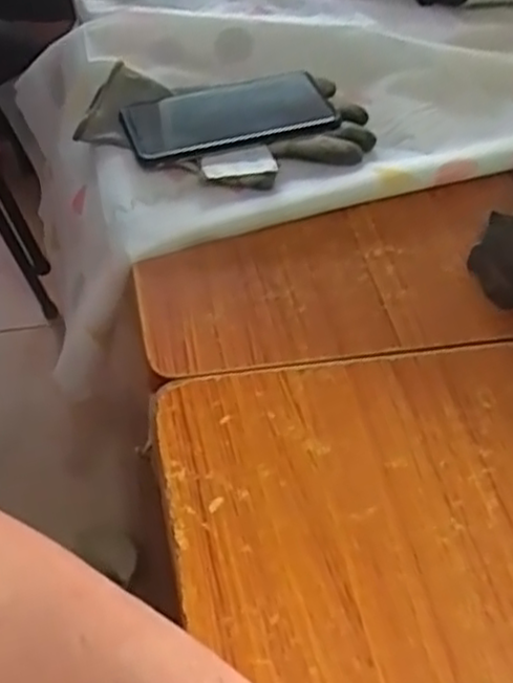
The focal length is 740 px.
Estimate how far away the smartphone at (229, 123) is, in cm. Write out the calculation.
Edges: (126, 137), (327, 99)
Actual size parallel to the image plane ≈ 15.8 cm
Size in the image = √((327 - 126)² + (137 - 99)²) = 205 px
Depth = focal length × actual size / size in the image = 740 × 15.8 / 205 = 57.0 cm
